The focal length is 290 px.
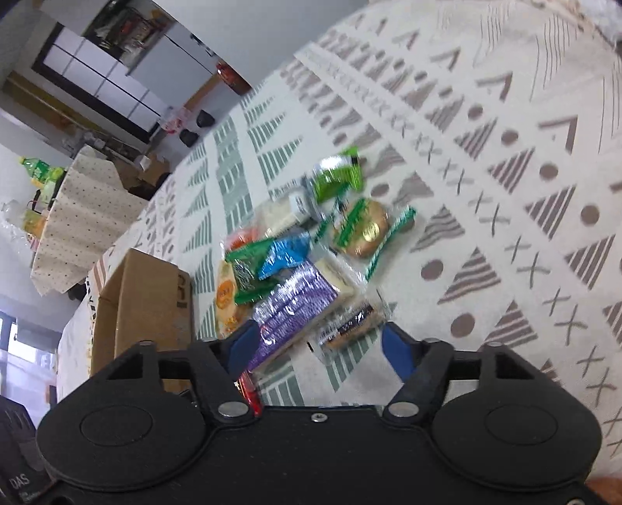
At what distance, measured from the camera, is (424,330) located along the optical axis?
182 mm

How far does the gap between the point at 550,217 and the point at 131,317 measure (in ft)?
1.26

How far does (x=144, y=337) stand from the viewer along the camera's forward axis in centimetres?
25.9

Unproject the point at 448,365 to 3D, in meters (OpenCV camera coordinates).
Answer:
(0.038, 0.033, 0.075)

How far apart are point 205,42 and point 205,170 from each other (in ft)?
3.59

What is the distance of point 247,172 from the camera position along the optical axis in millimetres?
393

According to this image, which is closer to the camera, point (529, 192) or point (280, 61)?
point (529, 192)

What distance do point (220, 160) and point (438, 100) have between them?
1.218 ft

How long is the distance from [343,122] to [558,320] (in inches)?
11.54

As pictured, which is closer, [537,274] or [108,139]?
[537,274]

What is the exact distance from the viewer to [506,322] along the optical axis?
0.15m

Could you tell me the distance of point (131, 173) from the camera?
6.015 ft

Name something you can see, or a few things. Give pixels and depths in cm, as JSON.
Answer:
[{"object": "purple pack", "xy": [295, 307], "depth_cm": 22.2}, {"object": "open cardboard box", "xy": [151, 299], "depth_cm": 29.2}, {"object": "cloth-covered table", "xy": [77, 206], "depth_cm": 70.1}, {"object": "small dark-labelled bar", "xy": [350, 322], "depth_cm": 20.0}]

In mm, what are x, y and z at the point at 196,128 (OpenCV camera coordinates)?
(-942, -974, 1928)

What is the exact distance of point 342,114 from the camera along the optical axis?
320 mm

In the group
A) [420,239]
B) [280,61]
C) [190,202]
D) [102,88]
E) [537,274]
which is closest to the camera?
[537,274]

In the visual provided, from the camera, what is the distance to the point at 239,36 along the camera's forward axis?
1.08 metres

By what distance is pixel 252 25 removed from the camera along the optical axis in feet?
3.45
